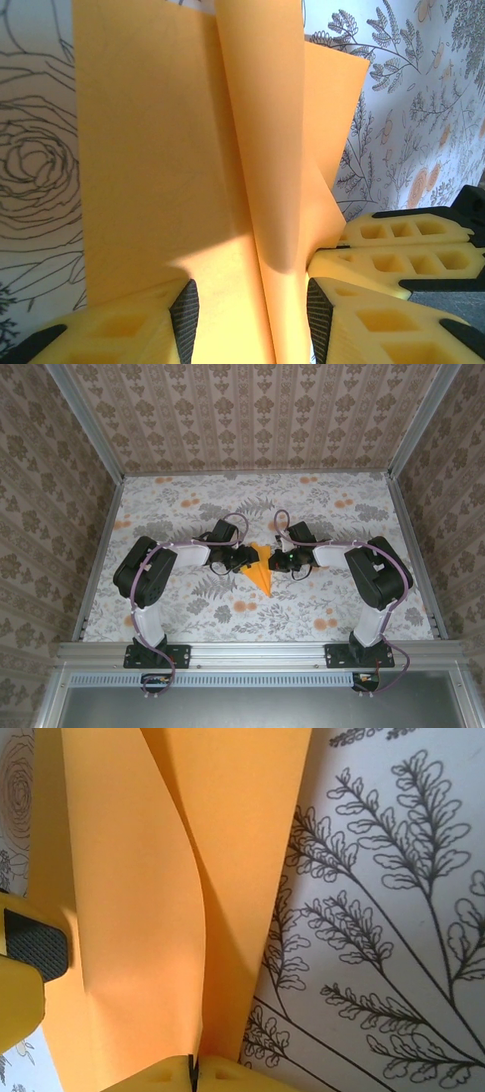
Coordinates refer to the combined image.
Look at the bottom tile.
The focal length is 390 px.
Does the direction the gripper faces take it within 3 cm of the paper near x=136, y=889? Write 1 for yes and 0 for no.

0

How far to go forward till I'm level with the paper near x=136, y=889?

0.9 in

